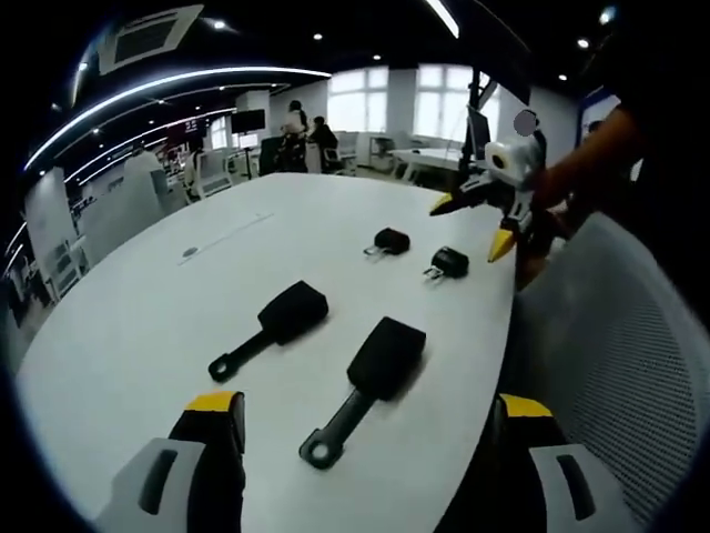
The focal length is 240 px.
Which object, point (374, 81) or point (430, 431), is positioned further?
point (374, 81)

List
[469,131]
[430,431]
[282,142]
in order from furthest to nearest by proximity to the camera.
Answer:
[282,142], [469,131], [430,431]

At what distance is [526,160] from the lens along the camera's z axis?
228 mm

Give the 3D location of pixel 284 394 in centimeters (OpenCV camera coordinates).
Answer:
(-7.6, 10.4, 19.3)

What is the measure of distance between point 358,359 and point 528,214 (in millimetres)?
300

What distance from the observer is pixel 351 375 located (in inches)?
7.63

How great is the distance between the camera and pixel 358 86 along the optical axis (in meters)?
3.795

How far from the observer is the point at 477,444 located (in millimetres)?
153

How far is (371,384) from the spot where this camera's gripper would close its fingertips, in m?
0.073

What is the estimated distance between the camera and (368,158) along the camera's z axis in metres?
4.500

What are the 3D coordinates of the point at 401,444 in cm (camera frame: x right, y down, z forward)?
(2.9, 13.2, 15.9)

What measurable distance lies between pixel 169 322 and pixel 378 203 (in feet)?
1.783

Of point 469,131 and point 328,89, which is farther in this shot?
point 328,89

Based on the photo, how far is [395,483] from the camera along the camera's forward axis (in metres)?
0.131

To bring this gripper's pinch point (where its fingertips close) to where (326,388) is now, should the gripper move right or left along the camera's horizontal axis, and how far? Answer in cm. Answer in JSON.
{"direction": "left", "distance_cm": 4.0}

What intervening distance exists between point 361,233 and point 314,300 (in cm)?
23.1

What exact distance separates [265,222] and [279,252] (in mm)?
166

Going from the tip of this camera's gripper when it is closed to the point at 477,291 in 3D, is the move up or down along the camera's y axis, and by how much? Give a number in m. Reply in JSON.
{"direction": "up", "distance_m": 0.047}

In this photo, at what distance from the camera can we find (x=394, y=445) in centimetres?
15.8

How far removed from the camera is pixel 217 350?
225mm

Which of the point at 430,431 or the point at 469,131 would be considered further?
the point at 469,131

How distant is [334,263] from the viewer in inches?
14.30

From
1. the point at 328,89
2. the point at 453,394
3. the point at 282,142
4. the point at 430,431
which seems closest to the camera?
the point at 430,431

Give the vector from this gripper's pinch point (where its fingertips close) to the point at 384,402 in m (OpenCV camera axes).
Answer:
(0.013, 0.048, 0.076)

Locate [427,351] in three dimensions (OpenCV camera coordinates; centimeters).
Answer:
(6.6, 7.2, 23.5)

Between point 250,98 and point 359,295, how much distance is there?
6930 mm

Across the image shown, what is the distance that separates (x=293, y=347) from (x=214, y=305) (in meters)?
0.148
